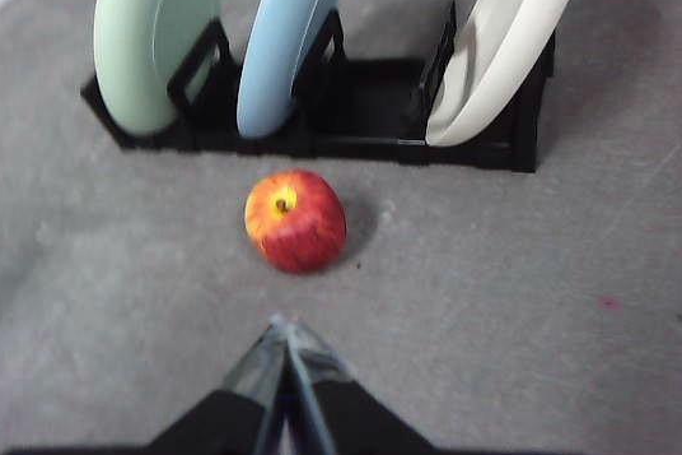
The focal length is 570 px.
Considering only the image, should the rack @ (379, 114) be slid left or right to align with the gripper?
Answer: left
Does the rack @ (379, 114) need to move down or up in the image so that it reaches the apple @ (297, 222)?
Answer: down
